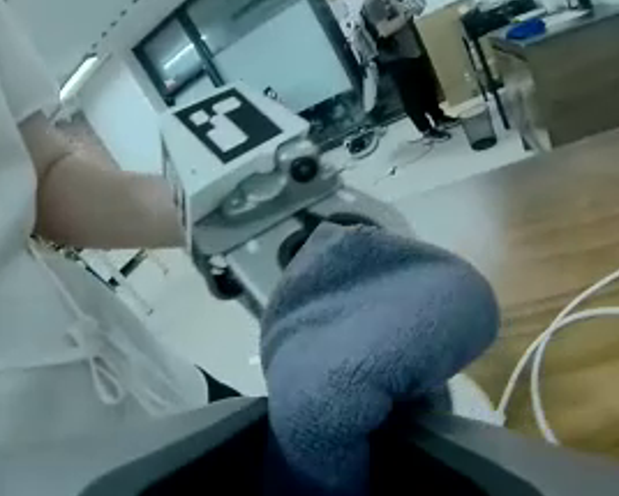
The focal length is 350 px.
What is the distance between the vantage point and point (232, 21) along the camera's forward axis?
3.872m

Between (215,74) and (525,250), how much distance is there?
485.3 centimetres

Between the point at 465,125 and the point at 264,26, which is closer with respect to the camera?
the point at 465,125

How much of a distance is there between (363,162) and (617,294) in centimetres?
323.9

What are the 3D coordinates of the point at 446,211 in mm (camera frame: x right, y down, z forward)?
(185, -49, 448)

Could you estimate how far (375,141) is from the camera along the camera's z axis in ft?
11.899

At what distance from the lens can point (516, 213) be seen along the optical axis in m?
0.365

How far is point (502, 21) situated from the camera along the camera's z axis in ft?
5.815

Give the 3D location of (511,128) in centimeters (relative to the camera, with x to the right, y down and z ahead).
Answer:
(150.5, -89.2, 229.0)

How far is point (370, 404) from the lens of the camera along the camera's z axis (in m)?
0.083

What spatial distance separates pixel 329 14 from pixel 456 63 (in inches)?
63.43

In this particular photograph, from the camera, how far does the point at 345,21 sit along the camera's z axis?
3.496 m

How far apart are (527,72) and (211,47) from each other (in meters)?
4.168

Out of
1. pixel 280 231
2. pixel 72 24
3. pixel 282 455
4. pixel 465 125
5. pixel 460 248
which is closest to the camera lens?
pixel 282 455

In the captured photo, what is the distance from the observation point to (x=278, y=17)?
3684 mm

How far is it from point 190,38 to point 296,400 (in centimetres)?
512.5

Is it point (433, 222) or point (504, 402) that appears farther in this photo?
point (433, 222)

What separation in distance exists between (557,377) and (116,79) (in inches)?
222.55

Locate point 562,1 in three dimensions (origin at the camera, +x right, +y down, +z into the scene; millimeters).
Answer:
(1181, -1158, 1192)

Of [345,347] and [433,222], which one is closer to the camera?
[345,347]

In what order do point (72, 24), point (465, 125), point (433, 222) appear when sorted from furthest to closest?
point (72, 24)
point (465, 125)
point (433, 222)

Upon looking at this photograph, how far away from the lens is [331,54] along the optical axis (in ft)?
12.335

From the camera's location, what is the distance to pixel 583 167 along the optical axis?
1.166 feet
